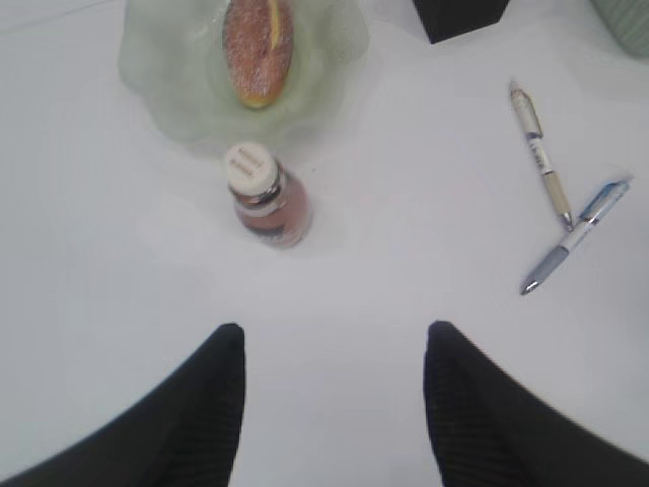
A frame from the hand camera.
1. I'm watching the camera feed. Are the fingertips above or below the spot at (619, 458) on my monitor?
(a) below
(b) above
(b) above
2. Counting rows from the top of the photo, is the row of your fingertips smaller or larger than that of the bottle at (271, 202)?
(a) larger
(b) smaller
(a) larger
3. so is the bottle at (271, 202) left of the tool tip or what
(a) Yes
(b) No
(a) Yes
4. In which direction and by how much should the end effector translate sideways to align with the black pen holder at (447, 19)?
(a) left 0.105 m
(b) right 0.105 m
(b) right 0.105 m
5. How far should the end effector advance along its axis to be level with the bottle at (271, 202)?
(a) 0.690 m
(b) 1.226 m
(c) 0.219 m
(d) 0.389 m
(c) 0.219 m
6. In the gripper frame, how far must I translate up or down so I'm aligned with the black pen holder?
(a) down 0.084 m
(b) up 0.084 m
(b) up 0.084 m
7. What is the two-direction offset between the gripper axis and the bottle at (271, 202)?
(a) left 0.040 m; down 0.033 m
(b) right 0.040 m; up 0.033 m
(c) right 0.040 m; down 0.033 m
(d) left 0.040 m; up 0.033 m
(a) left 0.040 m; down 0.033 m
